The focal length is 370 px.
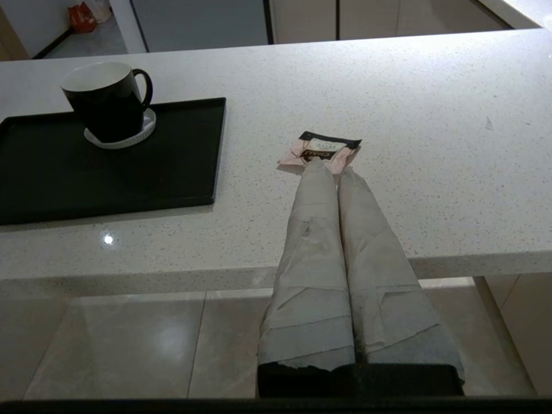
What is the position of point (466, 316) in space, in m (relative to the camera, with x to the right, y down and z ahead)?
(0.615, 0.355, 1.151)

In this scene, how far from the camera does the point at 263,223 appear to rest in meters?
0.410

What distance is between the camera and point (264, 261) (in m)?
0.368

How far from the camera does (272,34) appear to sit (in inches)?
71.80

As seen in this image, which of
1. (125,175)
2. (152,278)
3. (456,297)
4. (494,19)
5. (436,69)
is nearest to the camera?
(152,278)

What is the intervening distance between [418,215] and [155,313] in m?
1.151

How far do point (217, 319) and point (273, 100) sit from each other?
2.856ft

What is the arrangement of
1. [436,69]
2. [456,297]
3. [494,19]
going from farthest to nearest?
[456,297] > [494,19] > [436,69]

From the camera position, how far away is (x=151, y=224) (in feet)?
1.416

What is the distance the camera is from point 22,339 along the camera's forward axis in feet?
3.968

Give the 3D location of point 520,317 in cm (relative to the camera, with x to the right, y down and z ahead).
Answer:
(70.9, 32.2, 101.7)

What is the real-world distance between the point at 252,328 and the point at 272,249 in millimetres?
910

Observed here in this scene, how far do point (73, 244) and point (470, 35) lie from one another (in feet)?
2.576

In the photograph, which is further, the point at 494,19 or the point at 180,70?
the point at 494,19

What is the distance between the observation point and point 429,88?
583mm

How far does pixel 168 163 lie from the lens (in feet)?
1.663

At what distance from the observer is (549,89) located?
0.547 metres

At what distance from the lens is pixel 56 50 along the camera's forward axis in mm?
2957

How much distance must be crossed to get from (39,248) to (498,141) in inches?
22.33

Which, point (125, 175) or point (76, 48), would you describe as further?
point (76, 48)

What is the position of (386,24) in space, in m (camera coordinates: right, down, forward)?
(0.540, -0.895, 1.777)

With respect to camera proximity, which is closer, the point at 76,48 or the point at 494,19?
the point at 494,19

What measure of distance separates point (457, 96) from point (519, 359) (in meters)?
0.909
